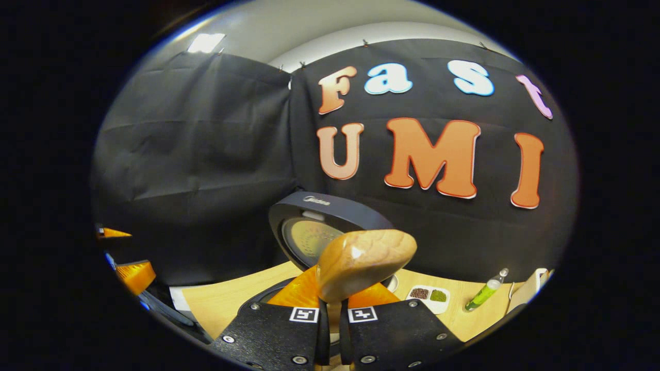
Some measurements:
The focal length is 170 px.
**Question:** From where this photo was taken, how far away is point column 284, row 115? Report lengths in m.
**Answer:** 0.974 metres.

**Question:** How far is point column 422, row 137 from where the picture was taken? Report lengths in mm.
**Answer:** 514 millimetres.

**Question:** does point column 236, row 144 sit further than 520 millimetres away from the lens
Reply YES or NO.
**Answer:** YES.

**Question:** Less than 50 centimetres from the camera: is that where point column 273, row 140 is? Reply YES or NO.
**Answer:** NO.

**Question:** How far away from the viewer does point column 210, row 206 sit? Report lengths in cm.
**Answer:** 73.5 centimetres.

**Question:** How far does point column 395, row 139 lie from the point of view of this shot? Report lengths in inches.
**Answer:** 23.1 inches.

